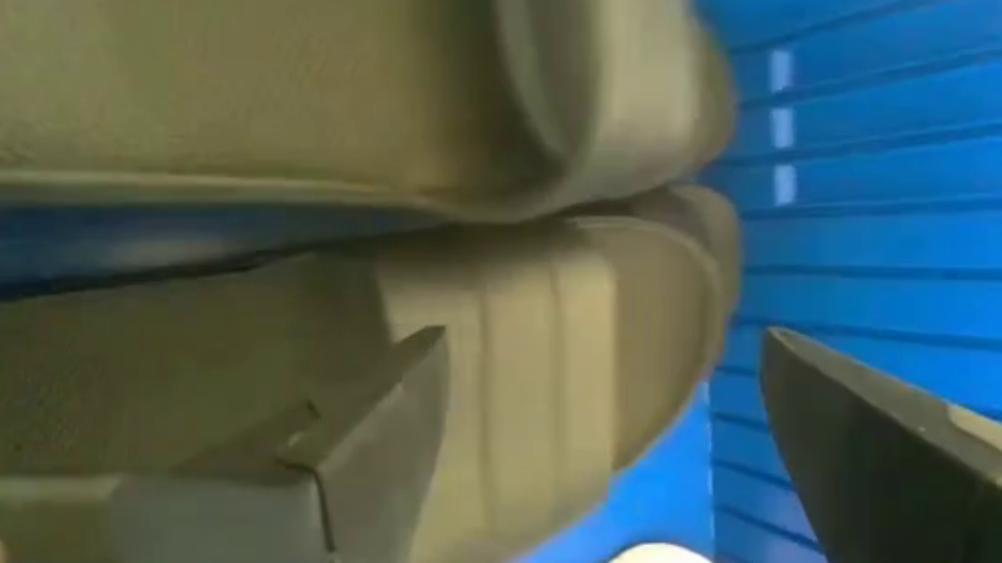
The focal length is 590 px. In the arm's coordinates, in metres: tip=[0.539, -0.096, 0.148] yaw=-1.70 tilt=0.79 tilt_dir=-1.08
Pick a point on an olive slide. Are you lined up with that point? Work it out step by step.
Olive slide: at (514, 364)
Where the gripper would land if lowered straight down: (446, 351)
Offset right in the image ≈ 0.023 m
Offset up in the image ≈ -0.004 m
Image right, in the arm's axes = (cos(yaw), sin(yaw)) = (cos(-1.70), sin(-1.70)) = (-0.129, -0.992)
Image up, in the arm's axes = (-sin(yaw), cos(yaw)) = (0.992, -0.129)
Move = offset right · image right + offset up · image up = 0.023 · (-0.129, -0.992) + (-0.004) · (0.992, -0.129) = (-0.007, -0.022) m
Goal = tip + move = (0.539, -0.096) + (-0.007, -0.022) = (0.532, -0.118) m
Distance to move = √((-0.007)² + (-0.022)²) = 0.023 m
Lined up (within 0.02 m)? 0.023 ≥ 0.02, so no
